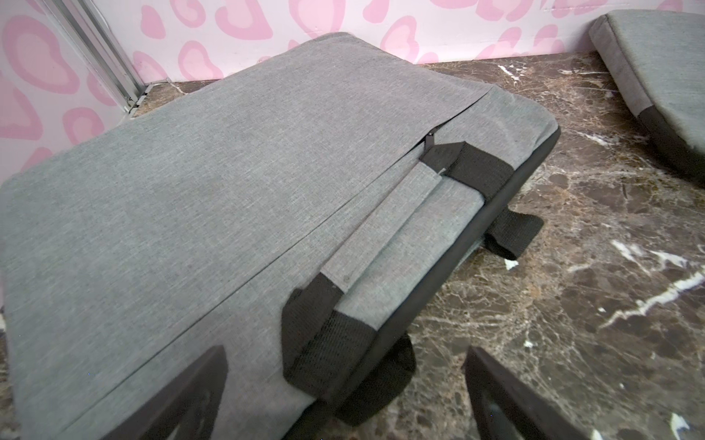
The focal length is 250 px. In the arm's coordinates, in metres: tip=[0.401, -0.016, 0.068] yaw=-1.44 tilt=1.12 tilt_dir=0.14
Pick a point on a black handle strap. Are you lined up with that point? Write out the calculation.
Black handle strap: at (324, 339)
Going straight down, the gripper lands at: (345, 368)
Gap right in the image ≈ -0.011 m
Gap up in the image ≈ 0.011 m
Image right, in the arm's axes = (cos(yaw), sin(yaw)) = (cos(-1.44), sin(-1.44)) = (0.130, -0.991)
Image up, in the arm's axes = (-sin(yaw), cos(yaw)) = (0.991, 0.130)
Move = gap right × image right + gap up × image up = -0.011 × (0.130, -0.991) + 0.011 × (0.991, 0.130) = (0.009, 0.012) m
New position = tip + move = (0.401, -0.016) + (0.009, 0.012) = (0.410, -0.004) m
Length of the move = √(0.009² + 0.012²) = 0.015 m
Lined up (within 0.02 m)? 0.015 < 0.02, so yes
